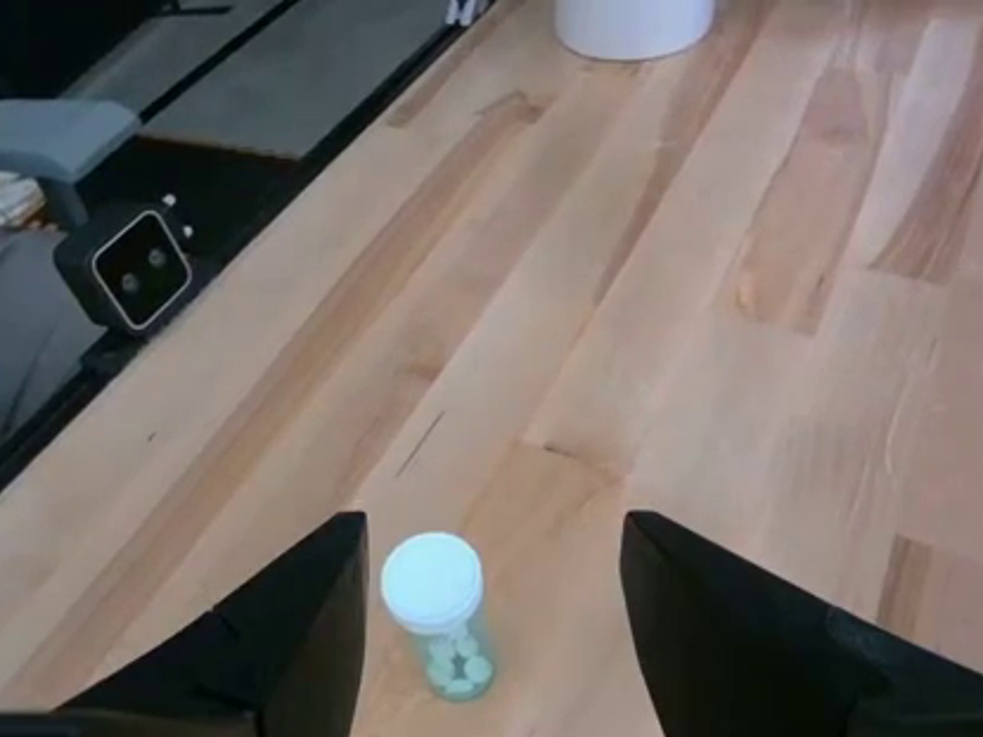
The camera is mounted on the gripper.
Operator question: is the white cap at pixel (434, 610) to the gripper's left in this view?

Yes

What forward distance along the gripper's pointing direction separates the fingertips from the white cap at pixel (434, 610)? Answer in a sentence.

Along the gripper's pointing direction, the white cap at pixel (434, 610) lies ahead of the fingertips by 0.071 m.

